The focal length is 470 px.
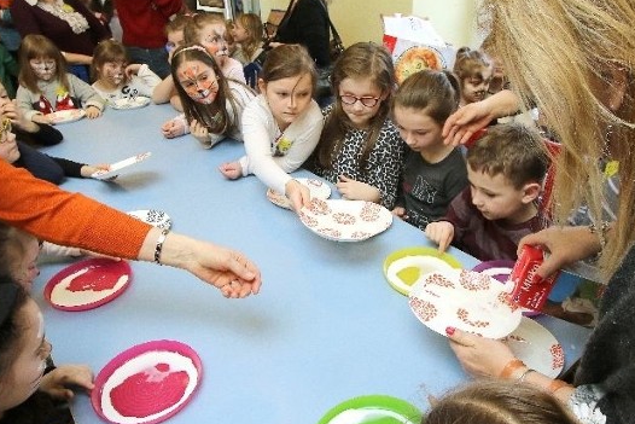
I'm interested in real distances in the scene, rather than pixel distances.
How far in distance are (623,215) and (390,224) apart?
0.79 m

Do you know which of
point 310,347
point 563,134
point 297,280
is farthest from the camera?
point 297,280

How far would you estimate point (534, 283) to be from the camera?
1122 mm

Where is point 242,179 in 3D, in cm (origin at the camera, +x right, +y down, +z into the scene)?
(-32, -14, 196)

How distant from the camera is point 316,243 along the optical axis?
1.49 metres

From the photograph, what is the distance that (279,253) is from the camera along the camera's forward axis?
1464 millimetres

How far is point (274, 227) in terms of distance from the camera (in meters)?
1.61

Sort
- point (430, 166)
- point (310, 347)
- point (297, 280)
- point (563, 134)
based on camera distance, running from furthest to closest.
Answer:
point (430, 166) → point (297, 280) → point (310, 347) → point (563, 134)

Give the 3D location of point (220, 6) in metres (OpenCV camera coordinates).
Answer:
(-1.45, -3.08, 6.88)

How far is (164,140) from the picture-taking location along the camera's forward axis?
95.6 inches

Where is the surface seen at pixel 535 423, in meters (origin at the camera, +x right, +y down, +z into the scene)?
(0.29, 0.28, 0.62)

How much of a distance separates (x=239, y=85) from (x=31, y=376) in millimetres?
1981

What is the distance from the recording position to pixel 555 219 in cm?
108

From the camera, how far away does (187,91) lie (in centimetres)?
230

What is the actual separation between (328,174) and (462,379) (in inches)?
53.5

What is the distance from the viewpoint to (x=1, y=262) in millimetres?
1225

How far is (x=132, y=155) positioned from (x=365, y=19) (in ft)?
8.60

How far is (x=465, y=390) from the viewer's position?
0.70m

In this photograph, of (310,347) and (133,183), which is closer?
(310,347)

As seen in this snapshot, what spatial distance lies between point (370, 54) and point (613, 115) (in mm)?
1369

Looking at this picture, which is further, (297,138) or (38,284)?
(297,138)

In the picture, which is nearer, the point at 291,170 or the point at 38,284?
the point at 38,284

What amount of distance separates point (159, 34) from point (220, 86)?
2070 mm
